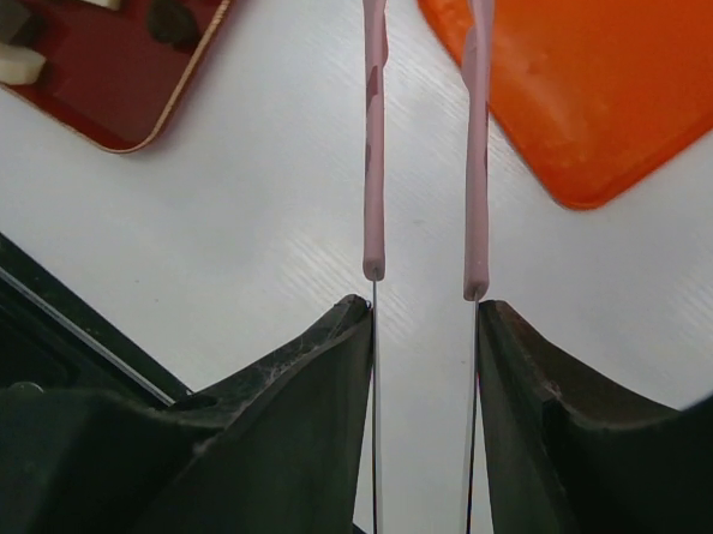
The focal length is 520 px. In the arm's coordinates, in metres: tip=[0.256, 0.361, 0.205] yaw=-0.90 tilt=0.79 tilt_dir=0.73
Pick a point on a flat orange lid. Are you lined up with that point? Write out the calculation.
Flat orange lid: at (624, 66)
Spot straight below the gripper: (443, 245)
Offset right in the image ≈ 0.111 m
Offset up in the image ≈ 0.114 m
Image right, in the arm's axes = (cos(yaw), sin(yaw)) = (cos(-0.90), sin(-0.90)) = (0.622, -0.783)
Image up, in the arm's axes = (-sin(yaw), cos(yaw)) = (0.783, 0.622)
Move = offset right · image right + offset up · image up = 0.111 · (0.622, -0.783) + 0.114 · (0.783, 0.622) = (0.158, -0.016) m
New position = tip + move = (0.256, 0.361) + (0.158, -0.016) = (0.414, 0.345) m
Distance to move = √(0.158² + (-0.016)²) = 0.159 m
Lined up (within 0.02 m)? 0.159 ≥ 0.02, so no
